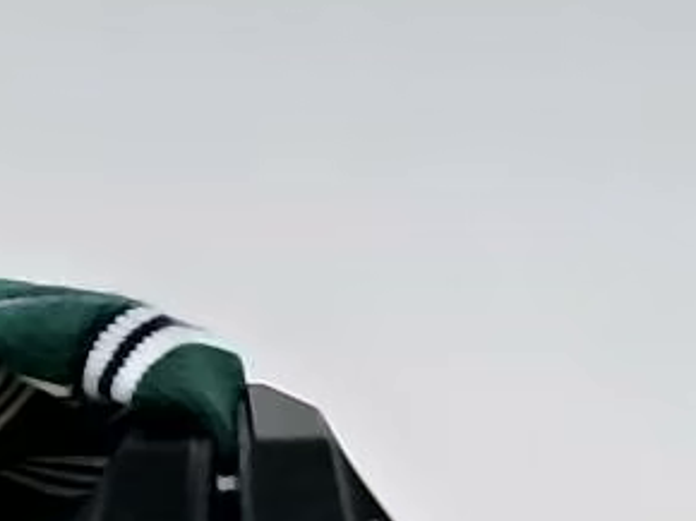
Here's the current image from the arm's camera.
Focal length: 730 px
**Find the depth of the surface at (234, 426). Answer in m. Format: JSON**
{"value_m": 0.075}

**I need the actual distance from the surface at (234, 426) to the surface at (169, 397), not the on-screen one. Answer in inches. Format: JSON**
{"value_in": 0.3}

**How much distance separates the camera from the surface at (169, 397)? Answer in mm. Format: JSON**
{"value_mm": 76}

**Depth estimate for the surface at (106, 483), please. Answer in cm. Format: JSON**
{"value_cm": 6.5}

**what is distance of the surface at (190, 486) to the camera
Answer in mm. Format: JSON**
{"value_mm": 67}

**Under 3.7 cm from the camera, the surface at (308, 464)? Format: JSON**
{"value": false}

